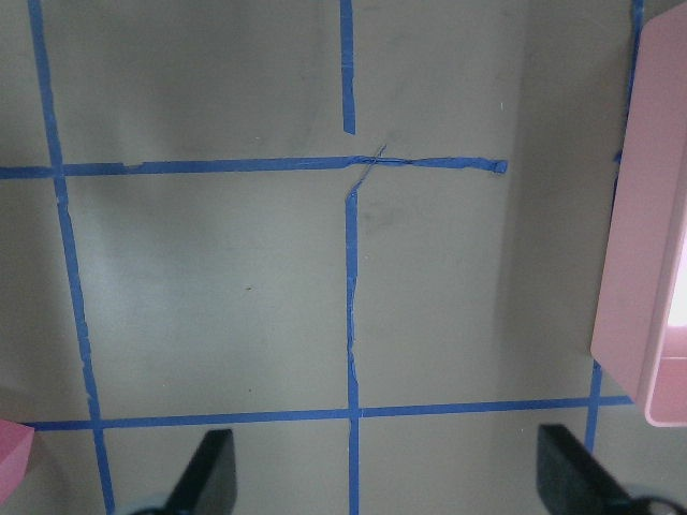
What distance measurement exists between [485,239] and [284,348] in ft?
0.681

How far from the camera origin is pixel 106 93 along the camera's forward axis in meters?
0.401

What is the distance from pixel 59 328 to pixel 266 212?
21.6 cm

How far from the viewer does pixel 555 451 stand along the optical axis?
132 millimetres

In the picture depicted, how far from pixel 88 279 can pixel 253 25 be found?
258mm

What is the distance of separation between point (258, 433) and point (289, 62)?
340mm

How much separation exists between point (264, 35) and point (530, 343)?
36.1 centimetres

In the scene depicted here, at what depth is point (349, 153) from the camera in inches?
16.61

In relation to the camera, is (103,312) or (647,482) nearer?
(103,312)

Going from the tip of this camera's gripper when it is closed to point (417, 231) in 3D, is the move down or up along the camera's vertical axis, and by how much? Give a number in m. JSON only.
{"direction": "up", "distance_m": 0.083}

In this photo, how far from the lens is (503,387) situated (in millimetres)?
482

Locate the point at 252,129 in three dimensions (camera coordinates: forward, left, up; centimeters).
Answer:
(41.3, 7.6, 10.8)

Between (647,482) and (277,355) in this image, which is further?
(647,482)

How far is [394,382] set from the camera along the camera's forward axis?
18.72 inches

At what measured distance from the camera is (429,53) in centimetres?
40.5

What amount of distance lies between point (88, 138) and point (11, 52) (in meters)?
0.085

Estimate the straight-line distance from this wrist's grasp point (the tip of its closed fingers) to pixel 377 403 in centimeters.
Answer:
33.1

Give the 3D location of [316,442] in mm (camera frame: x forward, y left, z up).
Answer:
(487, 28, -179)

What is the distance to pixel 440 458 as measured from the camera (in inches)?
19.61

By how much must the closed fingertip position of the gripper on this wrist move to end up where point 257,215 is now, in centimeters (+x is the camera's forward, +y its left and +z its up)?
(27.0, 8.8, 9.6)

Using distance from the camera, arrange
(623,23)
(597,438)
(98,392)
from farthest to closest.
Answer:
(597,438) > (98,392) > (623,23)

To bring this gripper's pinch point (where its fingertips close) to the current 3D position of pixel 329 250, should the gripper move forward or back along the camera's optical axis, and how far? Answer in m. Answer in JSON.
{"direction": "forward", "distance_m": 0.281}

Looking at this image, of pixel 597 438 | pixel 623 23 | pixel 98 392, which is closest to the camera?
pixel 623 23

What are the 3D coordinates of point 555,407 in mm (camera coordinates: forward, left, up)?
(490, -207, -146)

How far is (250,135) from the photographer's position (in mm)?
414

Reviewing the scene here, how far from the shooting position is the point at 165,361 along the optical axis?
18.08 inches

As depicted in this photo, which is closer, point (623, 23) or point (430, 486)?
point (623, 23)
